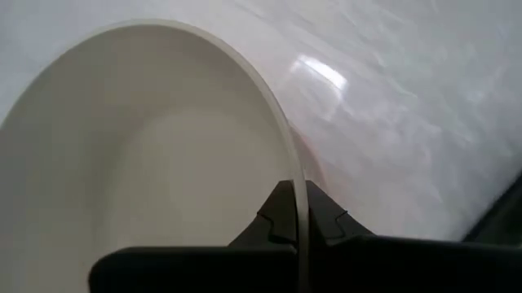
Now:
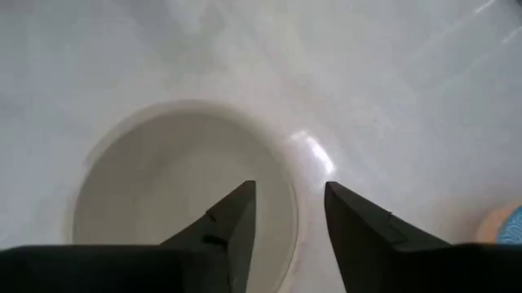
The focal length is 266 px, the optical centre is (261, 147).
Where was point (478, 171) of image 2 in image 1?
out of view
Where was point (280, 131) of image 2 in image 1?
out of view
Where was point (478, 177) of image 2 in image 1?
out of view
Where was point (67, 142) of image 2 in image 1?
out of view
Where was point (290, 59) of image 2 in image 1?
out of view
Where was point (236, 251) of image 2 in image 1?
on the gripper
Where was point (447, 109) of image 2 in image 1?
out of view
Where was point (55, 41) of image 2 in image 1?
out of view
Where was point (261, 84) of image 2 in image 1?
out of view
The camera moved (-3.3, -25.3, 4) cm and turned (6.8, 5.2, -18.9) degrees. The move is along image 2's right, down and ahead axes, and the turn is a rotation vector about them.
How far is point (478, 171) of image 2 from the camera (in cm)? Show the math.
Same point in image 1: out of view, so can't triangulate
Estimated depth: about 23.1 cm
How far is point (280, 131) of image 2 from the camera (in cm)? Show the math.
Same point in image 1: out of view, so can't triangulate
Estimated depth: about 27.0 cm
